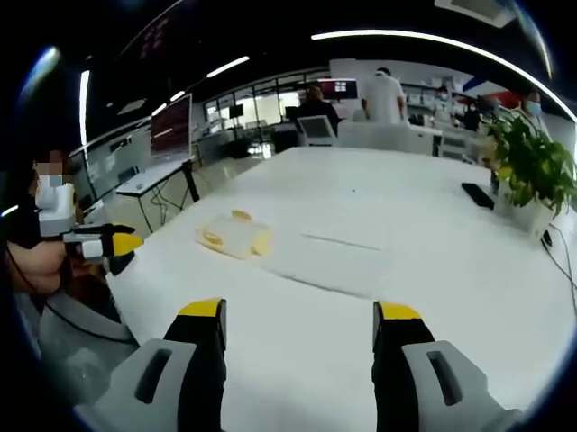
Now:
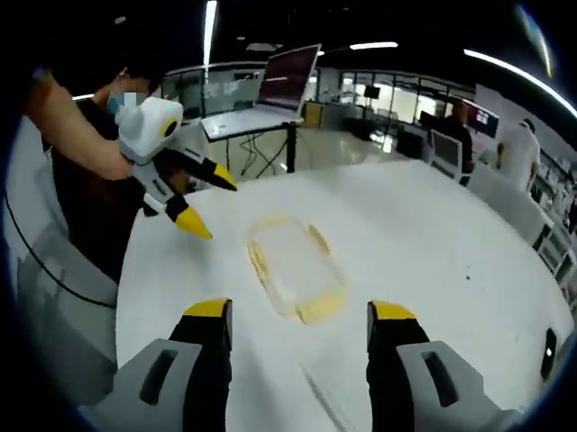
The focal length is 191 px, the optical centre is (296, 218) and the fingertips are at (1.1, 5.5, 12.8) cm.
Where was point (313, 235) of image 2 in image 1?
[237, 217]
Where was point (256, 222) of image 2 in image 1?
[197, 229]
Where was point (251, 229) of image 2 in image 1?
[197, 234]
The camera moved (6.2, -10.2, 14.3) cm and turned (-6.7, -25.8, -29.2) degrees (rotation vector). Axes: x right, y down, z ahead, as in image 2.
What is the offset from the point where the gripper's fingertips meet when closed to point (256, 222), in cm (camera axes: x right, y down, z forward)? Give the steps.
Match in image 1: (197, 229)
Lens distortion: too large to triangulate
Depth ≈ 35.4 cm
Right of the camera = (x - centre x) · depth / focal length = (256 - 296) · 35.4 / 191 = -7.4 cm
Down from the camera = (y - centre y) · depth / focal length = (222 - 218) · 35.4 / 191 = 0.7 cm
From the fingertips = (right, down, depth) - fingertips = (-7.4, 0.7, 35.4) - (1.1, 5.5, 12.8) = (-8.5, -4.8, 22.6) cm
If I closed now, would that point be between the fingertips? no
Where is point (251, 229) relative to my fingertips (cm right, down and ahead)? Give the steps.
Match in image 1: (197, 234)
Lens distortion: too large to triangulate
Depth ≈ 33.7 cm
Right of the camera = (x - centre x) · depth / focal length = (251 - 296) · 33.7 / 191 = -7.9 cm
Down from the camera = (y - centre y) · depth / focal length = (229 - 218) · 33.7 / 191 = 1.9 cm
From the fingertips = (right, down, depth) - fingertips = (-7.9, 1.9, 33.7) - (1.1, 5.5, 12.8) = (-9.0, -3.6, 20.9) cm
If I closed now, would that point be between the fingertips? no
